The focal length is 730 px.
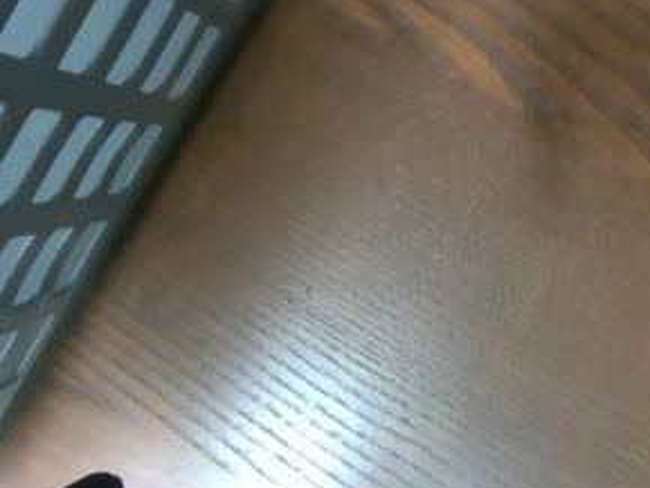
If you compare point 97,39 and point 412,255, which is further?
point 412,255

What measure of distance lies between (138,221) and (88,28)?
0.137 m

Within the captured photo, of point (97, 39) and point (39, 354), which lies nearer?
point (97, 39)

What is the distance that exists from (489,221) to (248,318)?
0.103 m

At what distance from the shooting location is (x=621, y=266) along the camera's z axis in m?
0.266

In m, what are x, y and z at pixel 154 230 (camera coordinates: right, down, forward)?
(-0.065, -0.005, 0.308)

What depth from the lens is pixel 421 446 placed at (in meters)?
0.287

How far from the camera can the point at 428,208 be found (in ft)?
0.926

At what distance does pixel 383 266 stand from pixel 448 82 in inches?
2.97

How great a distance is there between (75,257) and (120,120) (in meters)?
0.055

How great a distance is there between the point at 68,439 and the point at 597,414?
0.703 ft

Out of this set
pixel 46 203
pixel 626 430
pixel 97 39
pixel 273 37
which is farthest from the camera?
pixel 273 37

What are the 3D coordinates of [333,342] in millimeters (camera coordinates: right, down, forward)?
(5, 39, 294)

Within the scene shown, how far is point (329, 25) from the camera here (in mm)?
288

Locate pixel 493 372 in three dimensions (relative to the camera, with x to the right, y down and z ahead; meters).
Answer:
(0.066, 0.050, 0.279)

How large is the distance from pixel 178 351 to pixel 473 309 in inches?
4.70

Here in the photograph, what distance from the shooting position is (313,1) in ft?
0.947

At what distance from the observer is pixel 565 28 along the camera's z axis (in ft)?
0.874

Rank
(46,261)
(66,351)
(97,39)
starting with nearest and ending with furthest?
(97,39) < (46,261) < (66,351)

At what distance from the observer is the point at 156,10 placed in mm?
204

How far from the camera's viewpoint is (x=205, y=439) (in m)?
0.308

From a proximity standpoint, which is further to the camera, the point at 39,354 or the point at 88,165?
the point at 39,354

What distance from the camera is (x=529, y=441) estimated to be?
277mm
